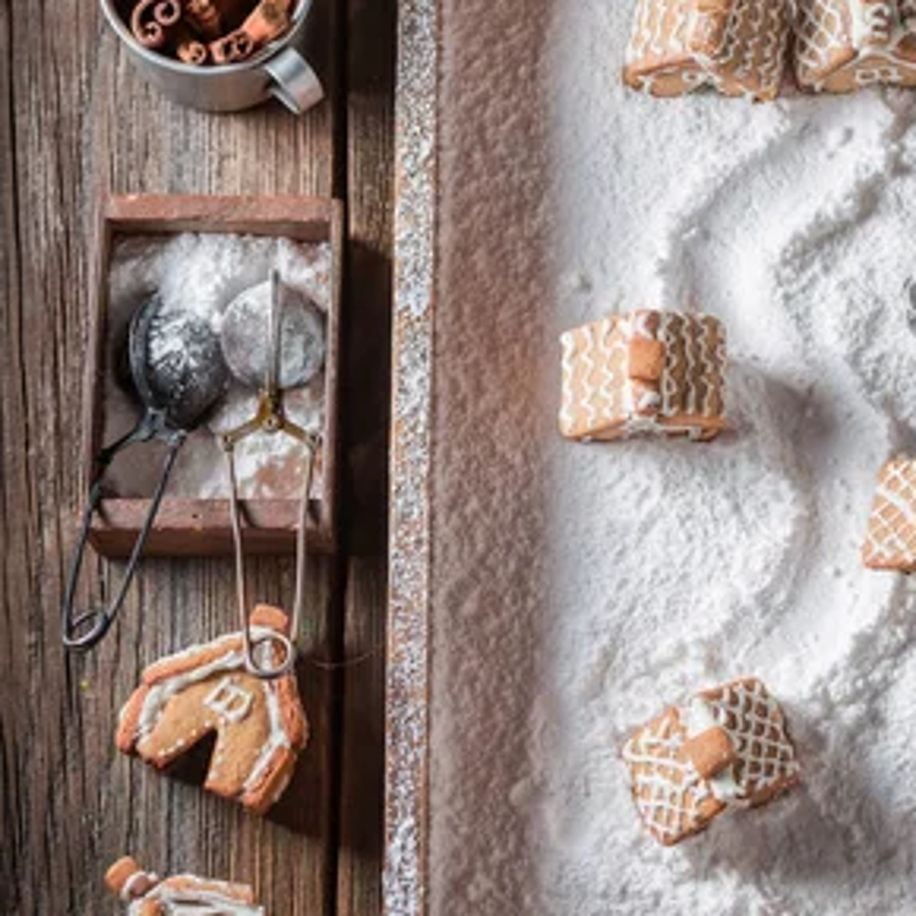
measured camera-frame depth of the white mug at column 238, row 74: 131 centimeters
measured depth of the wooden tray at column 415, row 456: 124 centimeters
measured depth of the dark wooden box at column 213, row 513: 127 centimeters
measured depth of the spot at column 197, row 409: 129 centimeters
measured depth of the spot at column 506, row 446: 129 centimeters
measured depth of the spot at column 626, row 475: 129 centimeters
